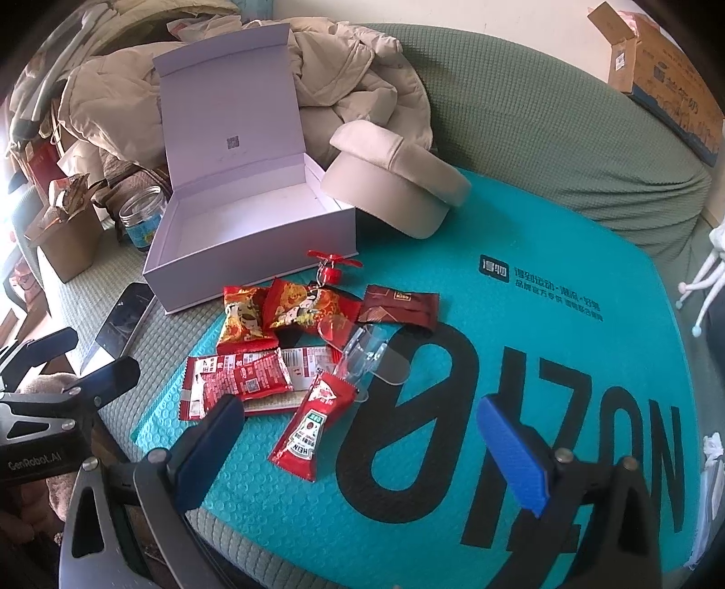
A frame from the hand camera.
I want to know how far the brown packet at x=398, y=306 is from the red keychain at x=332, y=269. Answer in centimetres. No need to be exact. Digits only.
7
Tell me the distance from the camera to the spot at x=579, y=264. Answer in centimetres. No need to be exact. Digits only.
31
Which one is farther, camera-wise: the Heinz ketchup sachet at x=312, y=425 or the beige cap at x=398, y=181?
beige cap
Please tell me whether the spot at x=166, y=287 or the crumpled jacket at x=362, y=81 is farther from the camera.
crumpled jacket at x=362, y=81
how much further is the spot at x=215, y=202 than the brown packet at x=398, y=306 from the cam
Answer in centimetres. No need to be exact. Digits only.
13
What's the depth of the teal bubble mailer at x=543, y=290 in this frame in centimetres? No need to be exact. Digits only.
28
